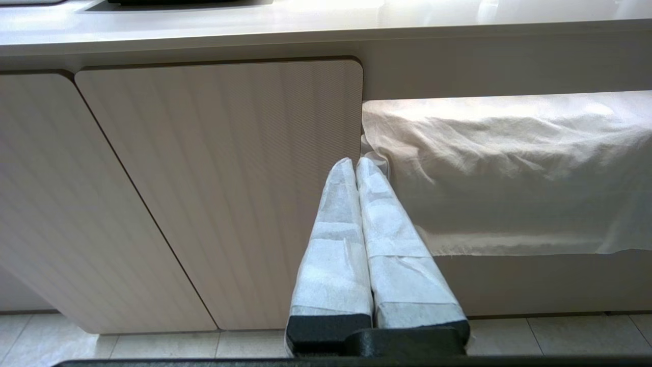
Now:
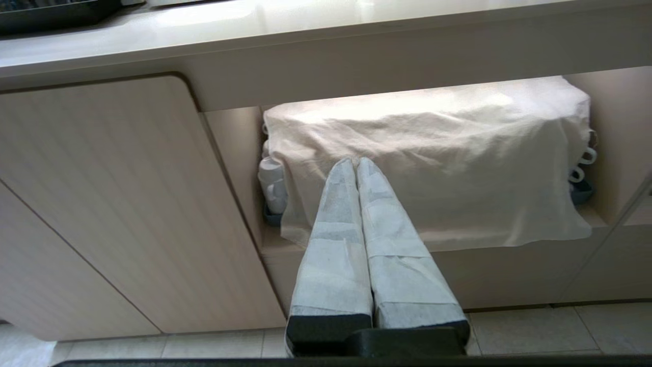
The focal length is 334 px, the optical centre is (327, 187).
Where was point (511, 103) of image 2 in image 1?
[611, 113]
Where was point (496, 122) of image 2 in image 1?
[597, 130]
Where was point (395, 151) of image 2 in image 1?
[500, 154]
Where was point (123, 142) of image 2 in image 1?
[268, 127]
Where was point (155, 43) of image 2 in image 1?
[338, 24]
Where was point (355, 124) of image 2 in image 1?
[457, 124]
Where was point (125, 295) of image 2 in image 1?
[196, 288]
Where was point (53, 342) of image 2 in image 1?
[95, 335]
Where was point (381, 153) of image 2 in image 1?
[485, 155]
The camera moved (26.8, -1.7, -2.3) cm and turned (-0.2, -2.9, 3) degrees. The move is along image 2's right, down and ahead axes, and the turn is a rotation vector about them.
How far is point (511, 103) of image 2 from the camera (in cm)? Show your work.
Match in image 1: (611, 113)
Lens distortion: small
Without the rotation = (611, 113) rotated by (0.2, 2.9, -3) degrees = (637, 92)
Parallax in x = 637 - 511 = 126 px
Pixels from centre = 637 - 327 = 310 px
Depth = (focal length · move right - pixels from centre · move ahead) / parallax = (334 · 26.8 - 310 · (-2.3)) / 126 = (8951.2 - (-713)) / 126 = 9664.2 / 126 = 76.7 cm
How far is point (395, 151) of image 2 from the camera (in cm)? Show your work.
Match in image 1: (500, 154)
Lens distortion: small
Without the rotation = (500, 154) rotated by (0.2, 2.9, -3) degrees = (520, 142)
Parallax in x = 520 - 395 = 125 px
Pixels from centre = 520 - 327 = 193 px
Depth = (focal length · move right - pixels from centre · move ahead) / parallax = (334 · 26.8 - 193 · (-2.3)) / 125 = (8951.2 - (-443.9)) / 125 = 9395.1 / 125 = 75.2 cm
